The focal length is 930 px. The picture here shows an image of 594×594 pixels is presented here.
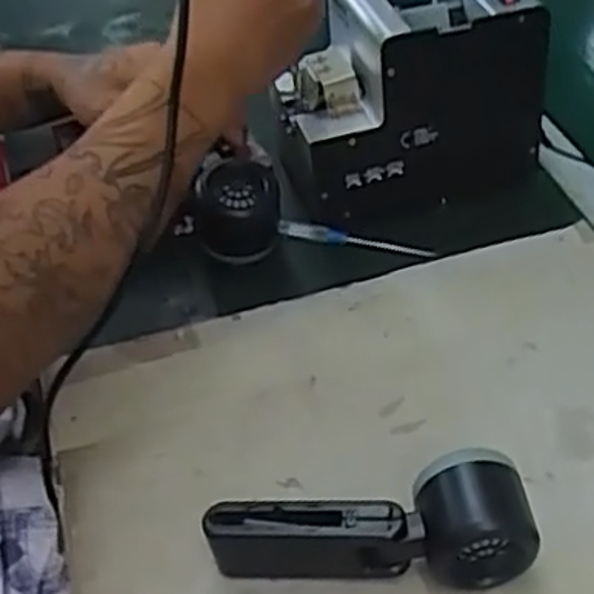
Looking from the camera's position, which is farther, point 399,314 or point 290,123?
point 290,123

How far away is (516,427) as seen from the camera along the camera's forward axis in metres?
0.549

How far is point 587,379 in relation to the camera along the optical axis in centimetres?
57.2

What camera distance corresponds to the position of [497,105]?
27.19 inches

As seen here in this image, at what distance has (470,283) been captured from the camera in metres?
0.657

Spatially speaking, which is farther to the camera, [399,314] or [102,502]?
[399,314]

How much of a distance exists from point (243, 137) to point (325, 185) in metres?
0.067

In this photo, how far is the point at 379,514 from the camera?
466mm

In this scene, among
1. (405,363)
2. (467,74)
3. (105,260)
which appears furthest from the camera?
(467,74)

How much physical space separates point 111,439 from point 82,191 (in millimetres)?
149

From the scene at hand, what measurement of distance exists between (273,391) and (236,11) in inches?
9.32

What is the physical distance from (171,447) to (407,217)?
0.254 meters

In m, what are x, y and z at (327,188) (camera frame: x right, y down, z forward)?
(0.024, -0.078, 0.694)

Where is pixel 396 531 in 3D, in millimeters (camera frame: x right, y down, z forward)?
(50, 118, 458)

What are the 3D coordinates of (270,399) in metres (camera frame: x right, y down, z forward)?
(-0.016, 0.066, 0.597)

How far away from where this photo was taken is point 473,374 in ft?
1.927

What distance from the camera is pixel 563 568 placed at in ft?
1.551

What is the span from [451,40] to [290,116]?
5.22 inches

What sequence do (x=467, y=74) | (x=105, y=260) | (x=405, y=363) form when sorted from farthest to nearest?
(x=467, y=74), (x=405, y=363), (x=105, y=260)

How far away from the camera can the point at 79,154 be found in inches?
22.03

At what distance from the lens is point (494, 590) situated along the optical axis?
1.535ft

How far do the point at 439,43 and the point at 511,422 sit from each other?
0.877 ft
